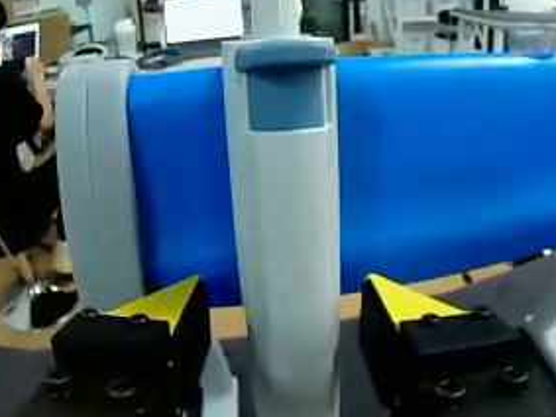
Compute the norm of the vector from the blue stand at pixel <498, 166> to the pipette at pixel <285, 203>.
2.9 in

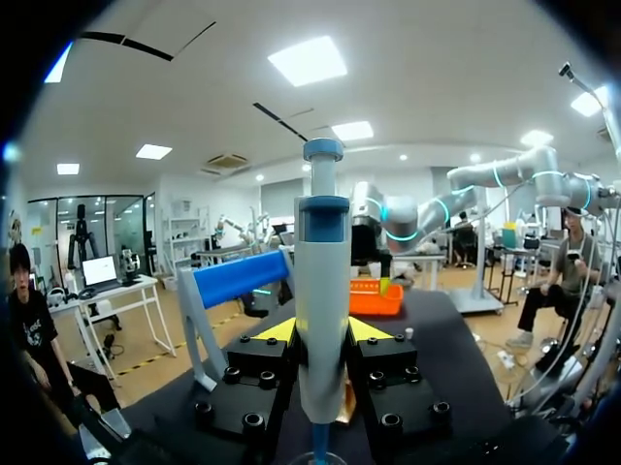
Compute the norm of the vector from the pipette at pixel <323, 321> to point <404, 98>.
112.2 in

